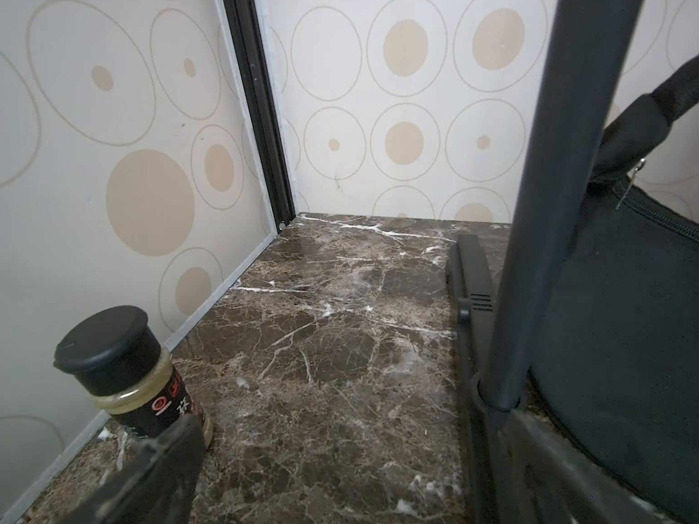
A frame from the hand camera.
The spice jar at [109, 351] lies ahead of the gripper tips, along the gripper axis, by 5.2 centimeters.
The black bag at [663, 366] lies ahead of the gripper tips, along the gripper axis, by 7.0 centimeters.
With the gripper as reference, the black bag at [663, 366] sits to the right.
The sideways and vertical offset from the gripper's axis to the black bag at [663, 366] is 18.0 centimeters right and 4.5 centimeters down.
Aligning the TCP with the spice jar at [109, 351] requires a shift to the left.
